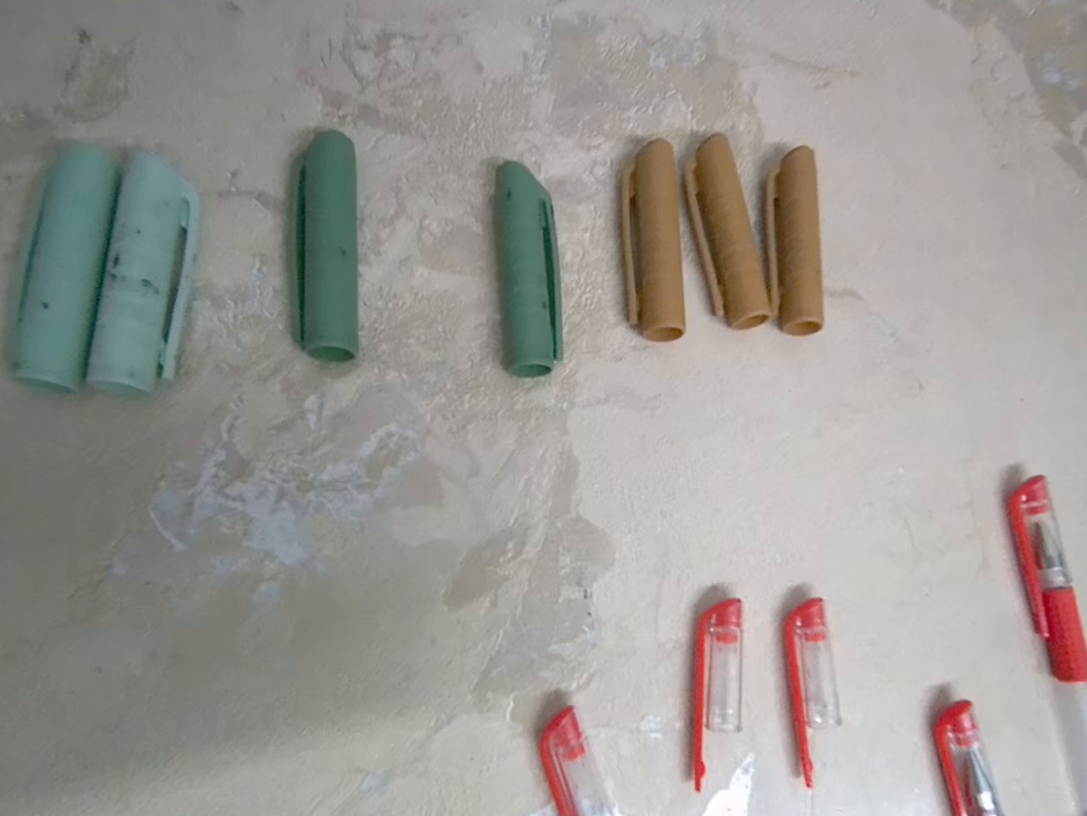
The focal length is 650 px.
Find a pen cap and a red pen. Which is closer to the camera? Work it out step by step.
Pen cap: pixel (63, 240), depth ~ 16.0 cm
Red pen: pixel (1030, 508), depth ~ 22.9 cm
Depths: 16.0 < 22.9
Answer: pen cap
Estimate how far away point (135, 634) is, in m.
0.16
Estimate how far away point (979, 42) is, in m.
0.26
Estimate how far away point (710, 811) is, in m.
0.19
